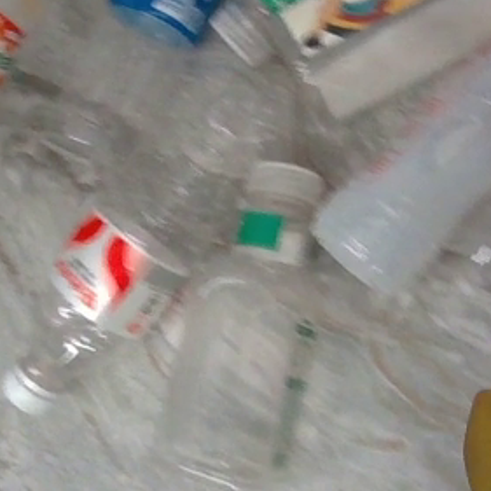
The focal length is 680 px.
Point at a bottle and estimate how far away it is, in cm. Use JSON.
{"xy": [238, 378], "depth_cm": 31.9}
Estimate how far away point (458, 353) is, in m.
0.328
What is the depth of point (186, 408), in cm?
33.4
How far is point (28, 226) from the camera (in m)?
0.492
